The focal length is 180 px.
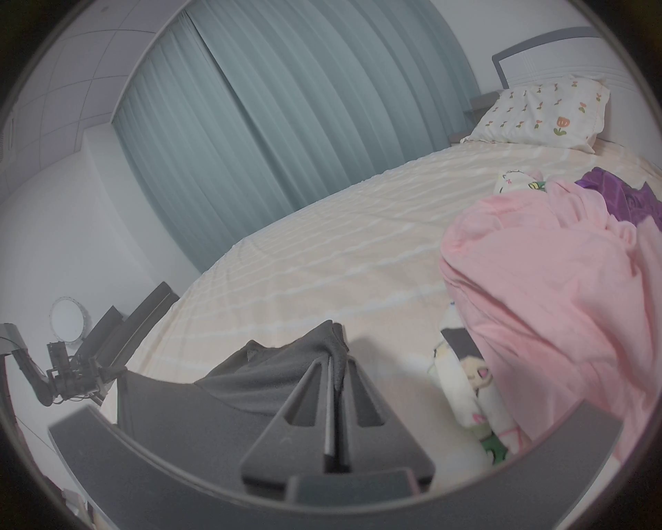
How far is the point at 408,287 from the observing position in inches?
7.54

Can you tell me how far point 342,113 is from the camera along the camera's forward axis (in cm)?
94.4

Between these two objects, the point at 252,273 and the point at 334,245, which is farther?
the point at 252,273

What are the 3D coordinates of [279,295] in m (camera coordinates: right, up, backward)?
(-0.092, -0.055, -0.315)

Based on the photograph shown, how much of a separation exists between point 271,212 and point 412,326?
1.504 m

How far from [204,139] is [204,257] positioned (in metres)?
1.327

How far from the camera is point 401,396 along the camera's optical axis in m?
0.109

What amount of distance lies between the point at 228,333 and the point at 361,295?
25.4 centimetres

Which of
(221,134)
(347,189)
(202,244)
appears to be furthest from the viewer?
(202,244)

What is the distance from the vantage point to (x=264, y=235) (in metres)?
0.924

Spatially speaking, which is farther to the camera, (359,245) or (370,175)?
(370,175)

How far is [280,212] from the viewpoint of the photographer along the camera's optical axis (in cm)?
142.5

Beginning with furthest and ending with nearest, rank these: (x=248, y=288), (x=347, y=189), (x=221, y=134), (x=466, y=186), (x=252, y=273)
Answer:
(x=221, y=134) > (x=347, y=189) > (x=252, y=273) > (x=248, y=288) > (x=466, y=186)

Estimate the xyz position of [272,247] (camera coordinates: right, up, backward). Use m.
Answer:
(-0.210, 0.065, -0.626)

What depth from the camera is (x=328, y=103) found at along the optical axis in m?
0.915

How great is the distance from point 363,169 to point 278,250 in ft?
3.083

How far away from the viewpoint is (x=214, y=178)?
1329 millimetres

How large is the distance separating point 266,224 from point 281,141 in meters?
0.699

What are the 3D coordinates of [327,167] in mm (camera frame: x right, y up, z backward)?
(-23, 689, -1170)

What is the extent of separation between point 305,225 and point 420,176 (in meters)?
0.435

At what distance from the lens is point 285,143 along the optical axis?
1.107 meters

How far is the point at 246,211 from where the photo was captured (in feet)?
4.859

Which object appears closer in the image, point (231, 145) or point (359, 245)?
point (359, 245)
